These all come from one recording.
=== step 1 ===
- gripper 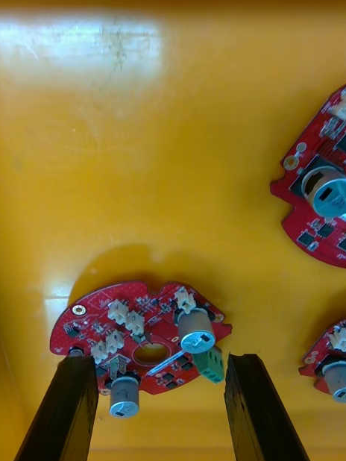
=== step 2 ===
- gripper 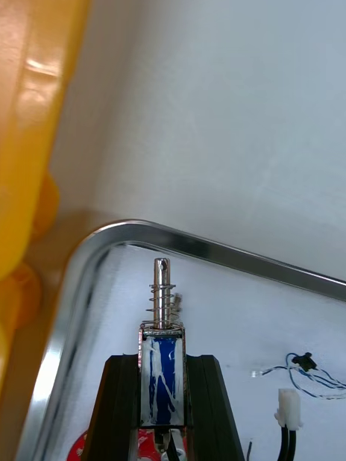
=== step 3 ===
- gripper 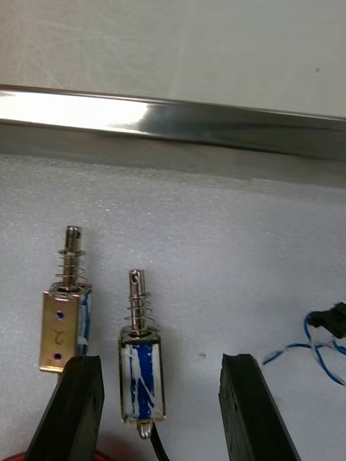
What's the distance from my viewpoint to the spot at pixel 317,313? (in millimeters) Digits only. 102
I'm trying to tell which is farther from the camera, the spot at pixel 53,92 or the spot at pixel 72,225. spot at pixel 72,225
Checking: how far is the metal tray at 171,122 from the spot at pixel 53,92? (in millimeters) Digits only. 37
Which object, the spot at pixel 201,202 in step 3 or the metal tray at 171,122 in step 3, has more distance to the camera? spot at pixel 201,202 in step 3
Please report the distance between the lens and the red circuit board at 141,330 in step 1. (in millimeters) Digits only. 137
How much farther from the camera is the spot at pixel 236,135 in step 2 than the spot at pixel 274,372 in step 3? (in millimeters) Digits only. 66
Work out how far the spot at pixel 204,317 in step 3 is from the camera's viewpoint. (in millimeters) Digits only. 118
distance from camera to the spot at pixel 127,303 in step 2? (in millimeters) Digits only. 194
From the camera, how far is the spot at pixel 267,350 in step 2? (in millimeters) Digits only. 213
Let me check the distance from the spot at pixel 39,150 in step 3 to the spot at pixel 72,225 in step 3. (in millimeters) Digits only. 31
